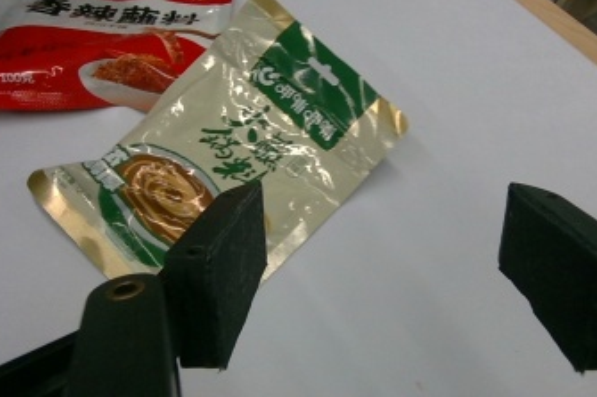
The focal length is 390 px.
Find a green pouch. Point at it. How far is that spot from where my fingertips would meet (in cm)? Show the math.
Where the fingertips would meet: pixel (380, 212), depth ≈ 11.2 cm
Green pouch: pixel (232, 157), depth ≈ 22.1 cm
Forward = object depth − fingertip depth = 22.1 − 11.2 = 10.9 cm
Right of the fingertips ≈ -7.6 cm
Down from the fingertips ≈ -2.4 cm
Straight-line distance = √(forward² + right² + down²) = √(10.9² + (-7.6)² + (-2.4)²) = 13.5 cm
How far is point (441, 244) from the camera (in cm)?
23.4
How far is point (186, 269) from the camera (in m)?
0.068
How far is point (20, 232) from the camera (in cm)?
19.1
